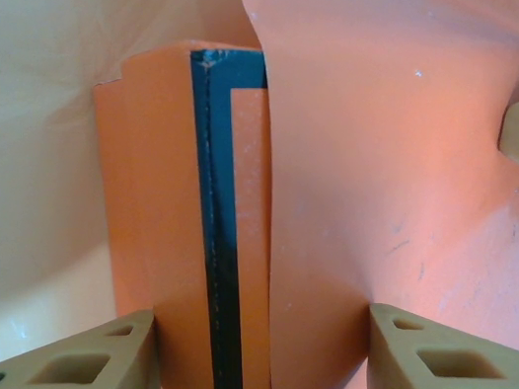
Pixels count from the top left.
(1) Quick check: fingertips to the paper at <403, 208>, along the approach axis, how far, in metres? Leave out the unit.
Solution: 0.008
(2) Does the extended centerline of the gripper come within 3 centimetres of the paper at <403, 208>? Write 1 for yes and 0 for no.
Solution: 0
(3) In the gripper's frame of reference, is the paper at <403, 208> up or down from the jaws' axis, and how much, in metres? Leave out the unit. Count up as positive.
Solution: 0.028
